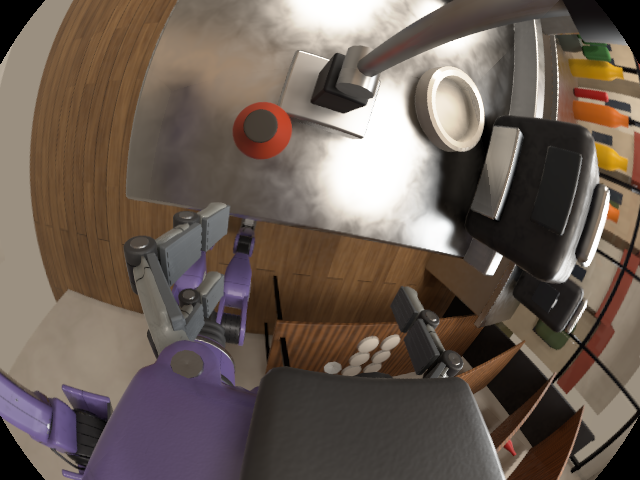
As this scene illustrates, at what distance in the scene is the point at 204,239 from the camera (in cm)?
10.9

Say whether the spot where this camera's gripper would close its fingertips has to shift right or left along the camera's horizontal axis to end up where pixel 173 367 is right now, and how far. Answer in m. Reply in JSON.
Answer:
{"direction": "left", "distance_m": 0.026}

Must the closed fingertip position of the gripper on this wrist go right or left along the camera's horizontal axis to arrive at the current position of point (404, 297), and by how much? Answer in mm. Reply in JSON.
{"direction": "right", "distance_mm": 64}

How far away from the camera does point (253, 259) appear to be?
1.520m

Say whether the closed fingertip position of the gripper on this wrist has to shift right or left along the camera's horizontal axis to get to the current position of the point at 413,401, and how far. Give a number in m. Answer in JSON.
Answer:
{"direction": "right", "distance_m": 0.016}

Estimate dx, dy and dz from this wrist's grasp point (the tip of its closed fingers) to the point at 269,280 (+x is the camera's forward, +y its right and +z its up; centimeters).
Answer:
(146.9, -37.9, -28.1)

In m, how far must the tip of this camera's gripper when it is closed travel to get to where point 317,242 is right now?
1.432

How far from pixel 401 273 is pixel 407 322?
193.2 cm

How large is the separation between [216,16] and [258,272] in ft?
4.981

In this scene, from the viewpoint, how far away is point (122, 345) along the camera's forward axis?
3.585ft

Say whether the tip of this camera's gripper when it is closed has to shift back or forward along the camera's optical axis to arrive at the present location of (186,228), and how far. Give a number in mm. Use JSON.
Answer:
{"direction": "back", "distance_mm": 62}

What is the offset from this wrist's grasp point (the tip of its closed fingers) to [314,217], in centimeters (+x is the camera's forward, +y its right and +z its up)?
(35.1, -0.8, 7.8)

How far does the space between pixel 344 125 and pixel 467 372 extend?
1385mm

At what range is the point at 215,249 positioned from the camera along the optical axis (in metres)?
1.421

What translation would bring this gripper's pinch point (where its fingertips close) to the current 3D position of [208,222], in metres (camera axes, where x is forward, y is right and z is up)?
(-0.046, -0.054, 0.036)

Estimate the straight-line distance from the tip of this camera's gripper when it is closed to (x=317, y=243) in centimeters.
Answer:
143.5

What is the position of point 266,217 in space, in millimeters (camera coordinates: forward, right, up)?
(476, -119, 50)

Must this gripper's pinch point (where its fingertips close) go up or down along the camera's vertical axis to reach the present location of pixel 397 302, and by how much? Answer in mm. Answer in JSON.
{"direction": "down", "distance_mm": 20}

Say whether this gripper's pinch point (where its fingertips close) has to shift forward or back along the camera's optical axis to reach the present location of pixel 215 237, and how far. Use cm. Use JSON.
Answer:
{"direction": "back", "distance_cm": 3.1}

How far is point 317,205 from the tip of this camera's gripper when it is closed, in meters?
0.356
